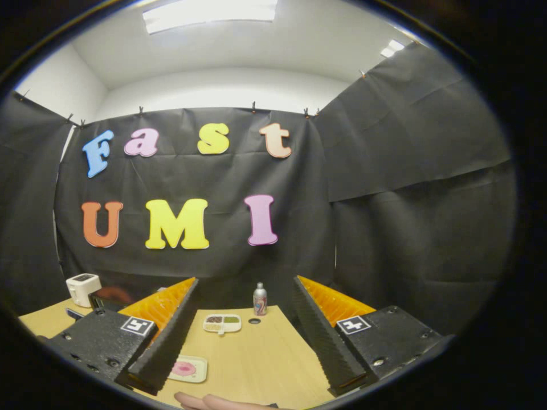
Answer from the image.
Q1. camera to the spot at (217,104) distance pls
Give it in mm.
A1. 1054 millimetres

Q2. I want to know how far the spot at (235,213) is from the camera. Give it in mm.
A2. 980 millimetres

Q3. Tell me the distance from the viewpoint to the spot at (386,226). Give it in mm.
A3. 707 millimetres

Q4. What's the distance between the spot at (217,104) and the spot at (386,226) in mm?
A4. 1296 millimetres

